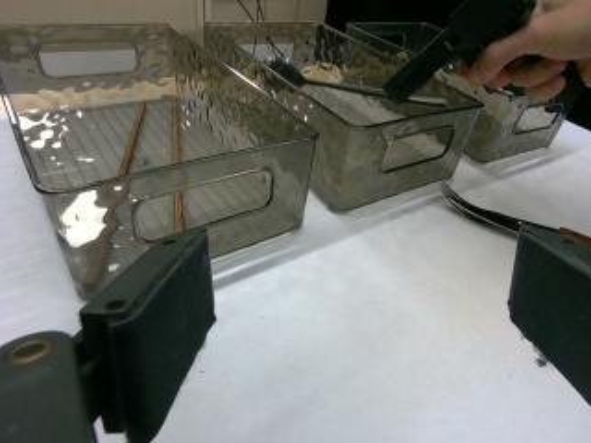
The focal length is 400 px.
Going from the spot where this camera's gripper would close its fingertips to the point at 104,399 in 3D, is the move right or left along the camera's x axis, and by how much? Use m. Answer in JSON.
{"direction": "left", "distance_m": 0.050}

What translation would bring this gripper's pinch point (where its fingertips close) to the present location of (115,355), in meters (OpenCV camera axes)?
(-0.047, 0.014, -0.048)

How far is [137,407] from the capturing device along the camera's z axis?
6.6 centimetres

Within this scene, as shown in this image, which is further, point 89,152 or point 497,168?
point 497,168

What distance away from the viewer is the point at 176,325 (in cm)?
7.7

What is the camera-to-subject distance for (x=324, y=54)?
508 millimetres

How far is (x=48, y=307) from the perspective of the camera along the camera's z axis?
22.5 centimetres

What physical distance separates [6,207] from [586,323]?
1.088 ft

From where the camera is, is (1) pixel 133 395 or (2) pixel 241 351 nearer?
(1) pixel 133 395

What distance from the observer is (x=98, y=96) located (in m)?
0.419

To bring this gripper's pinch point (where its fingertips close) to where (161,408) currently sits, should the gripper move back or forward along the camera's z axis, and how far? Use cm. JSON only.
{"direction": "back", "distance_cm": 4.0}

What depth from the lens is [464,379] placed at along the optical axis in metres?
0.210

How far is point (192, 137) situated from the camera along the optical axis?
1.269 ft

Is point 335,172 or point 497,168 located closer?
point 335,172

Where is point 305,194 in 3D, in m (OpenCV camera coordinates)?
(0.008, -0.019, 0.278)

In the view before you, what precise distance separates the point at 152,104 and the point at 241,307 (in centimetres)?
29.1

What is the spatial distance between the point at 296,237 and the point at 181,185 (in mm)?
100

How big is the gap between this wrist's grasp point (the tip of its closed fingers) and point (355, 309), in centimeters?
14.1

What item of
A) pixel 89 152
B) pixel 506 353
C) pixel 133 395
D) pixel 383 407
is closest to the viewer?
pixel 133 395

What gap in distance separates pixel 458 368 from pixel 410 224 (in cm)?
12.9

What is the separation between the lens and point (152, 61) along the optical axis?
1.398 feet

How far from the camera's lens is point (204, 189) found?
1.055 feet

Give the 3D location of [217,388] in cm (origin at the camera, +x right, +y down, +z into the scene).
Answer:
(-3.7, 8.1, 19.6)

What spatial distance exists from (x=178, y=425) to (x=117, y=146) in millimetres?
261

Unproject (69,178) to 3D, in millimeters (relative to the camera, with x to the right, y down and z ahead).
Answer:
(-171, -33, 318)

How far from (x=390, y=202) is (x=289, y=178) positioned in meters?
0.118

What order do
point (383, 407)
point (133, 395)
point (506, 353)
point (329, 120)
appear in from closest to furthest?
point (133, 395) → point (383, 407) → point (506, 353) → point (329, 120)
